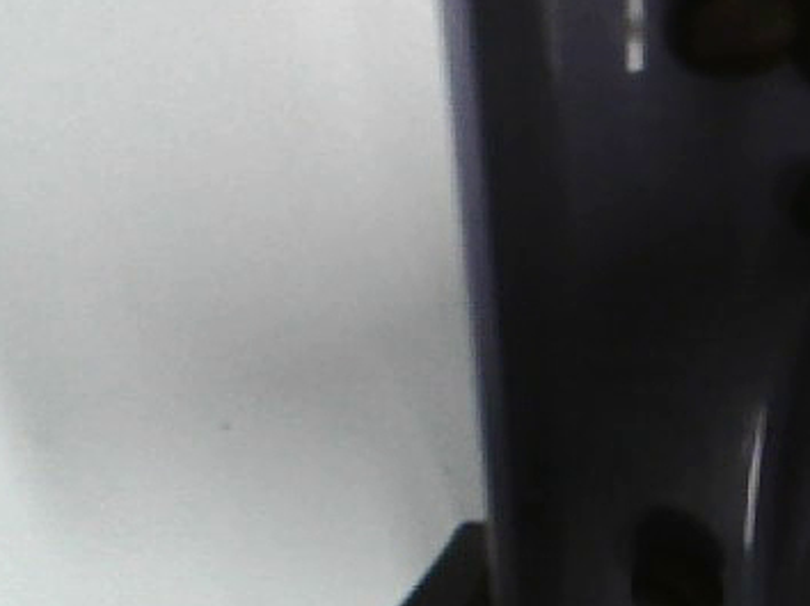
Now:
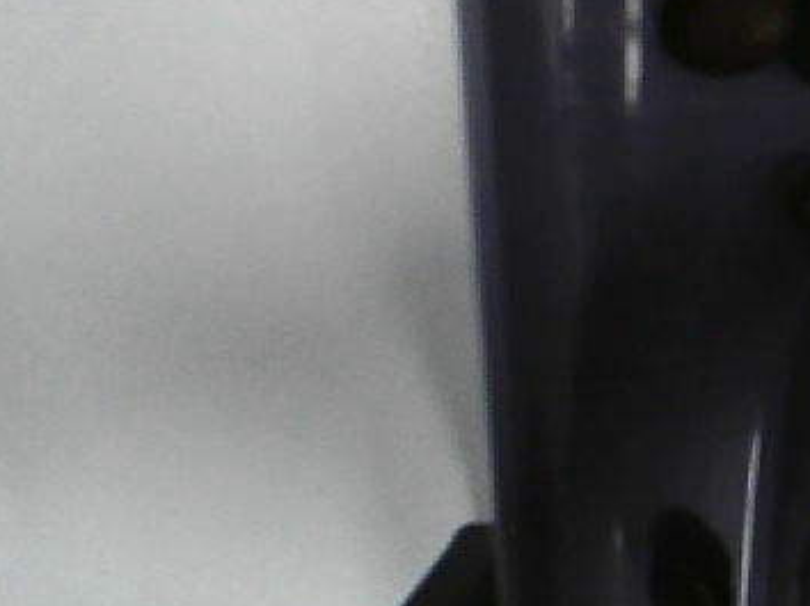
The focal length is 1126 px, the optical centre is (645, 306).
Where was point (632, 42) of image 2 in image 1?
moved
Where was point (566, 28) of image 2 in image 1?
moved
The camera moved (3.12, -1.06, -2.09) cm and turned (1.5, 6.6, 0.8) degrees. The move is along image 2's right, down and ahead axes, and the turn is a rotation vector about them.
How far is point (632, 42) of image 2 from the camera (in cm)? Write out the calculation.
In image 1: it moved, so can't triangulate
Estimated depth: about 11.6 cm
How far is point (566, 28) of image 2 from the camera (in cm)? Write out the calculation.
In image 1: it moved, so can't triangulate
Estimated depth: about 11.6 cm
